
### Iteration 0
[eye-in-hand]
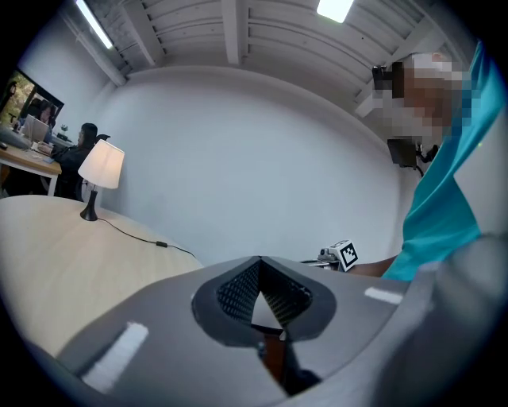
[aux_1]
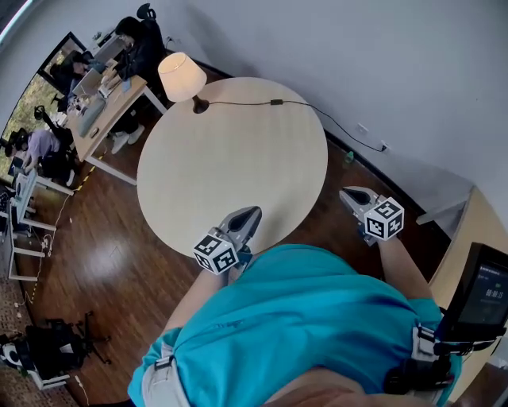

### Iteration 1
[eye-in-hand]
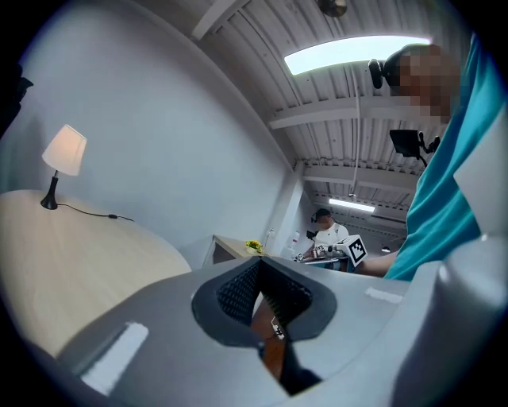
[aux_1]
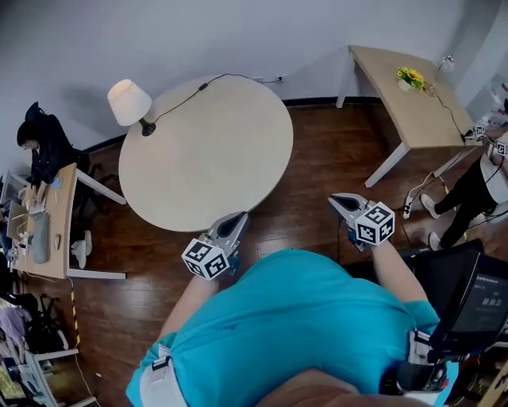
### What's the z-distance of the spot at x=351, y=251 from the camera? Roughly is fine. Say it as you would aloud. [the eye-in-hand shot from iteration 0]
twenty-eight centimetres

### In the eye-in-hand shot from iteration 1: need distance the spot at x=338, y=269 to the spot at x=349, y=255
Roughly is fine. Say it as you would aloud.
five centimetres

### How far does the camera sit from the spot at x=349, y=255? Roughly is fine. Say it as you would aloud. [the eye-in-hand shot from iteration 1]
twenty-six centimetres

